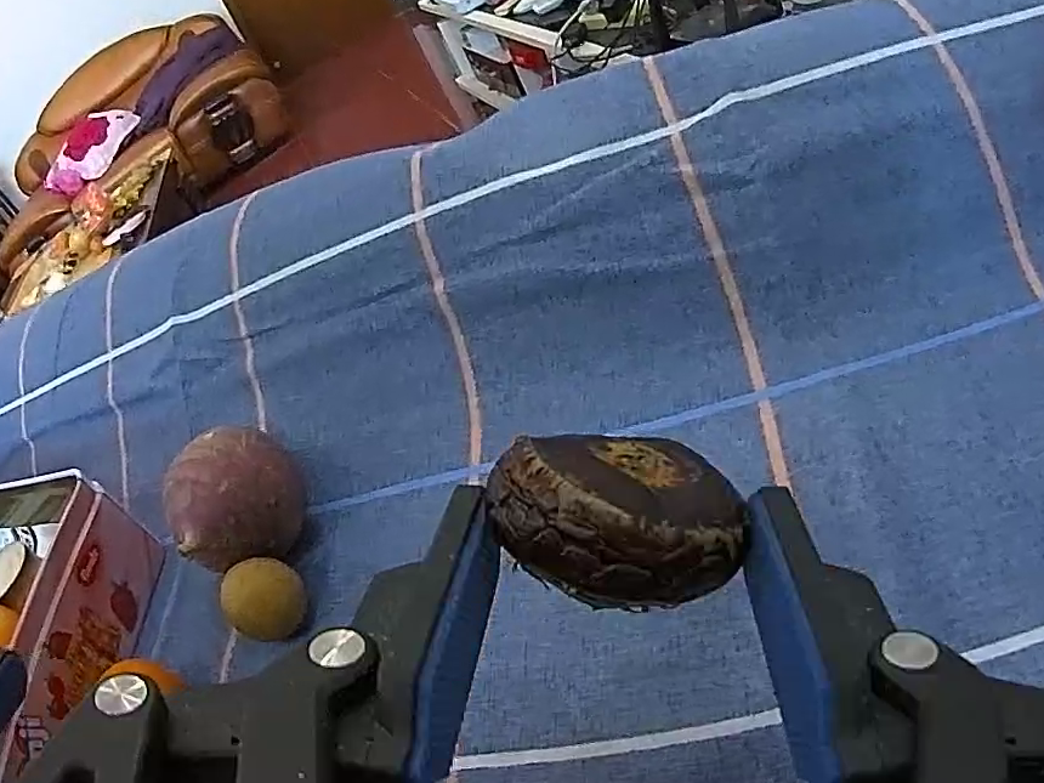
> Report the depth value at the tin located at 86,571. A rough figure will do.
20 centimeters
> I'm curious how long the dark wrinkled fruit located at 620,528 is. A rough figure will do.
4 centimeters
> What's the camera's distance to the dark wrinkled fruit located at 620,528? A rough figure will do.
10 centimeters
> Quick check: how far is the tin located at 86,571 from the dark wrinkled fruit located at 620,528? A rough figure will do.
22 centimeters
